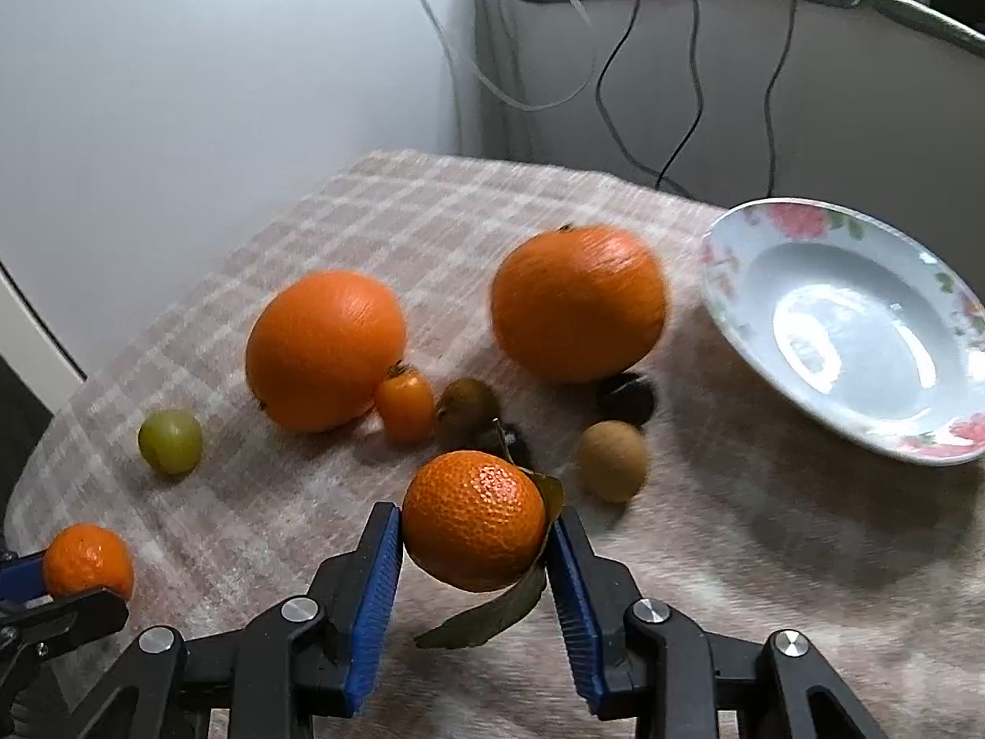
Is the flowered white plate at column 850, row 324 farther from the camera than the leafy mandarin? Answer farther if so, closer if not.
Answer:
Farther.
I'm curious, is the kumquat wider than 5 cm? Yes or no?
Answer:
No.
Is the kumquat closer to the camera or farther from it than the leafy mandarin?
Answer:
Farther.
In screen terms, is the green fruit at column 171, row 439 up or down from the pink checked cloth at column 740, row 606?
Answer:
Up.
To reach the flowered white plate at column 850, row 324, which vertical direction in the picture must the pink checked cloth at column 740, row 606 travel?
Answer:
Up.
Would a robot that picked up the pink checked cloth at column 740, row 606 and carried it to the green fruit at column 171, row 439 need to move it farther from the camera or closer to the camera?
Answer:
Farther.
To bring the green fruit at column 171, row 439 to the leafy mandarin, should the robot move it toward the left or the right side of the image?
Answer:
Right.
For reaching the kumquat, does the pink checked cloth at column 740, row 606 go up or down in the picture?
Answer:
Up.
